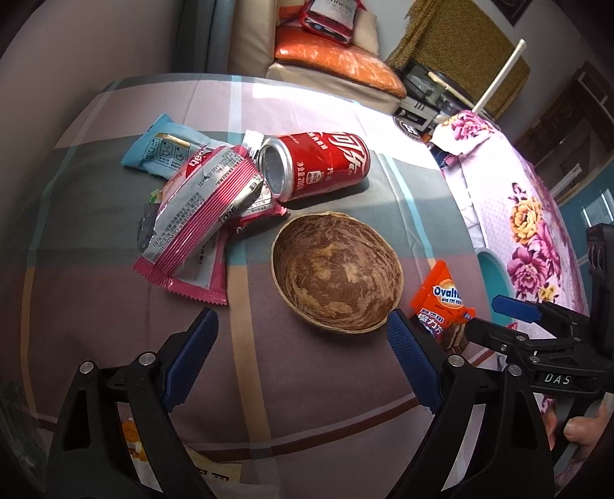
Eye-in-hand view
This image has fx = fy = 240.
Query: At what distance from the camera does the orange cushion seen at (338, 58) appear in mm?
Result: ~717 millimeters
Query: how far pixel (274, 131) from the red cola can seen at (322, 163)
(Unit: mm)
Result: ~113 millimeters
Query: So how far away from us is the brown bowl seen at (338, 273) in this picture in mm?
Result: ~196 millimeters
Query: Judge whether the light blue packet seen at (161, 148) lies more than 300 millimeters away from the camera. Reply YES or NO.
Result: NO
Query: the depth at the red cola can seen at (322, 163) in mm?
Result: ~179 millimeters
Query: Please tell me the depth of pixel (420, 369) as seen from the camera. (Unit: mm)
Result: ~72 millimeters
